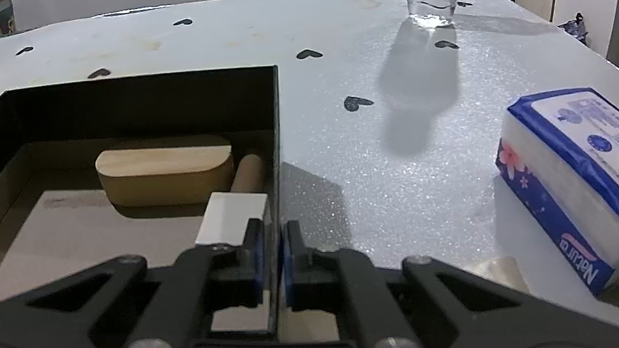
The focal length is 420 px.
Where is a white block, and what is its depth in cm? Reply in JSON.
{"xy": [234, 217], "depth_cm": 20.4}
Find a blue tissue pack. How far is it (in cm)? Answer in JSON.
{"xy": [600, 186], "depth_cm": 15.5}
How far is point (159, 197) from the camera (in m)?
0.239
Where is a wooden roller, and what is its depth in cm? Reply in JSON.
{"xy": [248, 177], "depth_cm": 23.7}
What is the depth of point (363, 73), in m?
0.389
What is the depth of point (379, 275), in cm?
7.9
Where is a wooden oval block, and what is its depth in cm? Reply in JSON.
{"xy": [167, 177], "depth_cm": 23.3}
